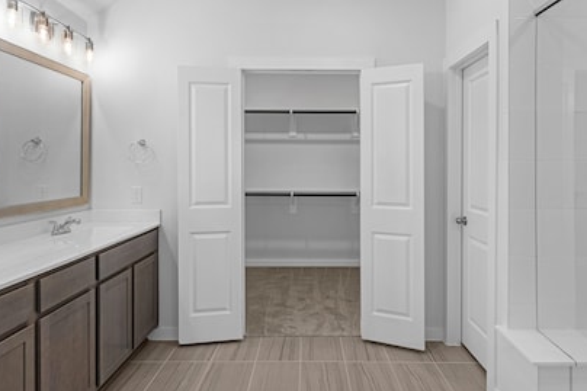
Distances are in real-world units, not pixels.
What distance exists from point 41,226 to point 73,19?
147 centimetres

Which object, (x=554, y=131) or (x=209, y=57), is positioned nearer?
(x=554, y=131)

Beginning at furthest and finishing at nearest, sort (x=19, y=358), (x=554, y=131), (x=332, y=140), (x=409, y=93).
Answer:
(x=332, y=140) > (x=409, y=93) > (x=554, y=131) > (x=19, y=358)

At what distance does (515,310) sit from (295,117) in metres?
3.87

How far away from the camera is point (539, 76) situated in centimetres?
242

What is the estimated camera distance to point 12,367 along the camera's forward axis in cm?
192

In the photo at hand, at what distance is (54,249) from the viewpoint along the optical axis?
2577 millimetres

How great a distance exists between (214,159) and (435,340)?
6.82 ft

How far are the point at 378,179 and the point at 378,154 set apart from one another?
0.18 meters

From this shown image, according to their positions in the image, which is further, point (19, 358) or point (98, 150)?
point (98, 150)

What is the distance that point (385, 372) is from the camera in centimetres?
310

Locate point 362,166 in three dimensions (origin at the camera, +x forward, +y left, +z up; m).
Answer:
(3.57, -0.50, 0.22)

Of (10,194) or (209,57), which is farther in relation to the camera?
(209,57)

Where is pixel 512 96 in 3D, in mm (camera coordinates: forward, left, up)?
(2484, -1126, 510)

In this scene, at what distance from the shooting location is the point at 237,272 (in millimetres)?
3591

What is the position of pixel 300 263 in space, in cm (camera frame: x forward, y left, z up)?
(611, -8, -83)

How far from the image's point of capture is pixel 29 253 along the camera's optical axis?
8.03 feet

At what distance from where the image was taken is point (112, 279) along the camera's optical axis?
9.37ft

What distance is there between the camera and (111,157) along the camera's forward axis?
3661mm

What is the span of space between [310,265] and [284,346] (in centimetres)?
259

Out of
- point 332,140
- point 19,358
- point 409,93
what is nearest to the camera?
point 19,358

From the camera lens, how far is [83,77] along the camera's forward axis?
3.50 metres

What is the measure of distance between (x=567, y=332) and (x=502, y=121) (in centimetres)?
108
